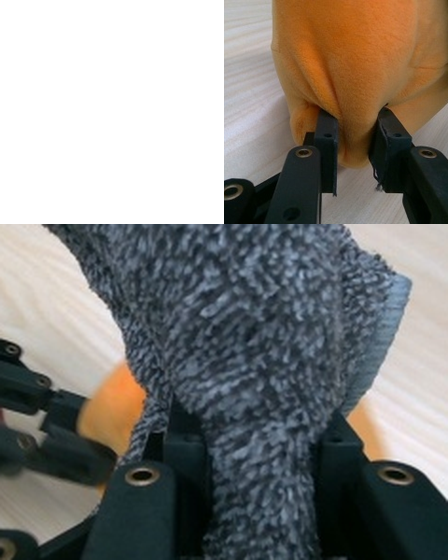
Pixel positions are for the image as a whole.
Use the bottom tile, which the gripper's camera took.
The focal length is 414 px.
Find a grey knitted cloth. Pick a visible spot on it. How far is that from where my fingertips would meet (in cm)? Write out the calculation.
Where the fingertips would meet: at (240, 407), depth ≈ 11.2 cm
Grey knitted cloth: at (234, 280), depth ≈ 7.1 cm
Ahead = object depth − fingertip depth = 7.1 − 11.2 = -4.1 cm
Right of the fingertips ≈ -0.4 cm
Down from the fingertips ≈ -2.4 cm
Total distance = √(ahead² + right² + down²) = √((-4.1)² + (-0.4)² + (-2.4)²) = 4.8 cm
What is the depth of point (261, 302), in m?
0.07
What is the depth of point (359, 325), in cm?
9.5
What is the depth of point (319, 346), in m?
0.08
